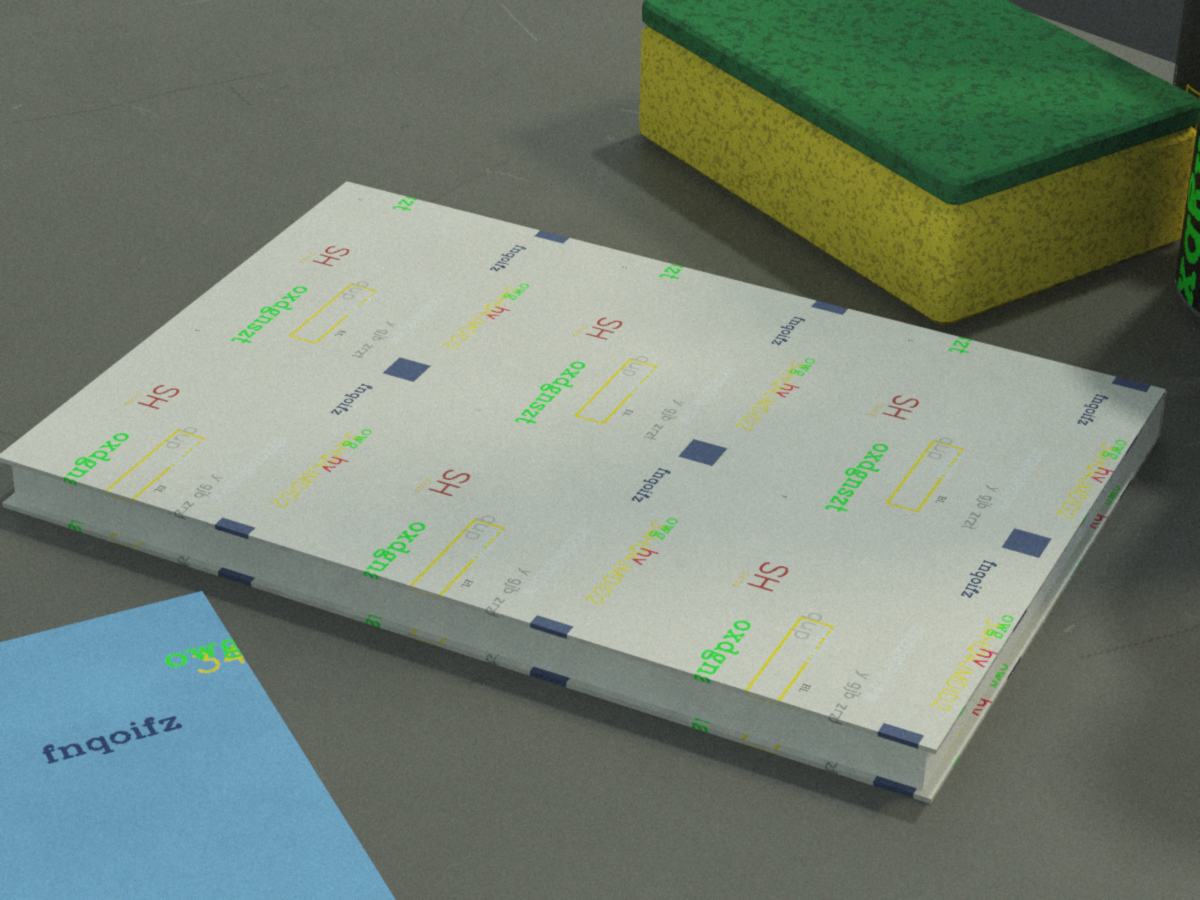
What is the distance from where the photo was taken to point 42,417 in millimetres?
553

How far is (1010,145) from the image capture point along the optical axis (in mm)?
582

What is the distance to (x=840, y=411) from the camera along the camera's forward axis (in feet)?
1.77

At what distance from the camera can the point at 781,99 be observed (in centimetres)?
60.8

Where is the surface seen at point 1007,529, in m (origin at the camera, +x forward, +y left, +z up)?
(0.505, -0.073, -0.014)

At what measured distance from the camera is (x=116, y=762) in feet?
1.41

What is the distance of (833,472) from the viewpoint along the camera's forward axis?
1.706 feet

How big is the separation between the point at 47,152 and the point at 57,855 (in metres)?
0.27

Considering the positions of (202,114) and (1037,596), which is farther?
(202,114)

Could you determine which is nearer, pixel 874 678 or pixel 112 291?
pixel 874 678

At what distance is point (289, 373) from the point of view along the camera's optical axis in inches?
21.51

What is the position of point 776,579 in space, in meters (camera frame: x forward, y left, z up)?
(0.491, -0.031, -0.023)

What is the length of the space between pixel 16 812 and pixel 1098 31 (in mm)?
2500

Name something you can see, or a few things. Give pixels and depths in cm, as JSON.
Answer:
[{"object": "sponge", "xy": [923, 138], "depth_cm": 58.5}]

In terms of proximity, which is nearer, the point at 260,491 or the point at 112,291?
the point at 260,491

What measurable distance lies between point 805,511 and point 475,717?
0.08 meters

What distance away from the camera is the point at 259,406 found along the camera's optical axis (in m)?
0.54

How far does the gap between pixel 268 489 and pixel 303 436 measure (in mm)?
19
